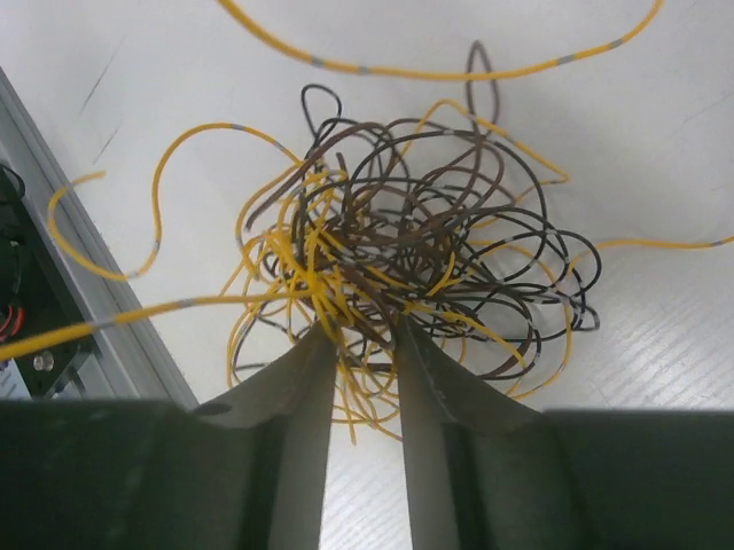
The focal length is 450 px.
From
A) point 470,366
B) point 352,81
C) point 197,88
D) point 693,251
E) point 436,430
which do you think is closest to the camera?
point 436,430

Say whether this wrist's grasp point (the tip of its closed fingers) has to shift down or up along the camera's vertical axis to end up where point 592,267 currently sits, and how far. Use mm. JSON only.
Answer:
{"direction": "up", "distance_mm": 20}

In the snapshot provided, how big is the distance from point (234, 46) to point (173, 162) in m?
0.08

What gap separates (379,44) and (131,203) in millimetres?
188

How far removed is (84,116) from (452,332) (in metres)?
0.30

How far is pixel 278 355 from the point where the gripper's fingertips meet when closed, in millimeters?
106

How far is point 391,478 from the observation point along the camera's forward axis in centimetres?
21.2

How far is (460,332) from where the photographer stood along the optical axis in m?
0.20

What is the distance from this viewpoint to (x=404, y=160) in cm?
21.5

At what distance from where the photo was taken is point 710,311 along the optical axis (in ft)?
0.54

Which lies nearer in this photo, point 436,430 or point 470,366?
point 436,430

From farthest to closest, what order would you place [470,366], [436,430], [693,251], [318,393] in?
[470,366]
[693,251]
[318,393]
[436,430]

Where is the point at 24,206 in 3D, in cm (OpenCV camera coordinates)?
(-26.2, -4.9, 33.3)

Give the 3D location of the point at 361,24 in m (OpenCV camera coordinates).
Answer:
(-0.005, -0.126, 0.227)

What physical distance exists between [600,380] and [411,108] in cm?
14.7

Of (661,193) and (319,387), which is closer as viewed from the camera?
(319,387)

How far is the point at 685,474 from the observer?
3.1cm

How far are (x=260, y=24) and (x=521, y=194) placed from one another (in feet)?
0.58

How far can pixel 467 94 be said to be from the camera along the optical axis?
0.670 ft

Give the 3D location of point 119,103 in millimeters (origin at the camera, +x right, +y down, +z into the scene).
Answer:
(-170, -114, 300)

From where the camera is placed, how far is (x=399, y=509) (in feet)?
0.69

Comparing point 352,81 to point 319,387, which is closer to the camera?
point 319,387

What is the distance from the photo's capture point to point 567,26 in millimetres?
188

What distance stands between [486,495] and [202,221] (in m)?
0.25

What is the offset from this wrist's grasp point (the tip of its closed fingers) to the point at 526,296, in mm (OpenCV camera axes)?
(68, -8, 40)

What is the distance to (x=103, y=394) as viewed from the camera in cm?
29.4

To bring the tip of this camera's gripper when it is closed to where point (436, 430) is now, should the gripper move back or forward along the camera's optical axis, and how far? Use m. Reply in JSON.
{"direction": "back", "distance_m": 0.087}
